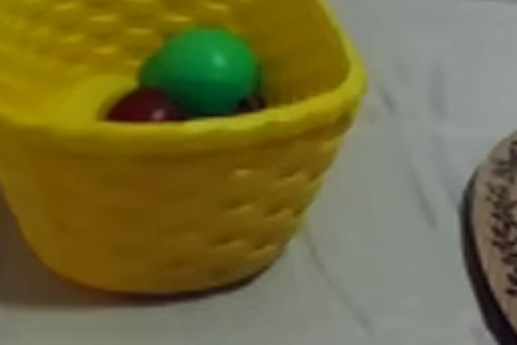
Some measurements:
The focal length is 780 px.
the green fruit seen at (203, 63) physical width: 5 cm
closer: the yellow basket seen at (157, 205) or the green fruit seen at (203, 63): the yellow basket
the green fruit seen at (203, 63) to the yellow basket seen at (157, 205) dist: 14 cm
